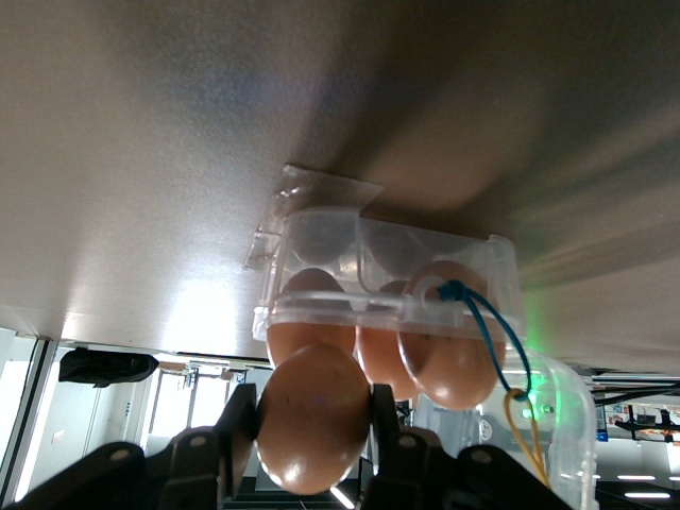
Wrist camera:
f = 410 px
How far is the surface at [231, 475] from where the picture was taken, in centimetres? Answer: 12.2cm.
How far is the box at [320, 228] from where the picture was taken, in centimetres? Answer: 14.4cm.
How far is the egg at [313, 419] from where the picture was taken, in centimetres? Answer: 13.8cm.
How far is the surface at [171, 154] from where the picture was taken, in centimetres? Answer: 11.7cm.
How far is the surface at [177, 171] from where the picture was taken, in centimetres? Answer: 12.7cm.
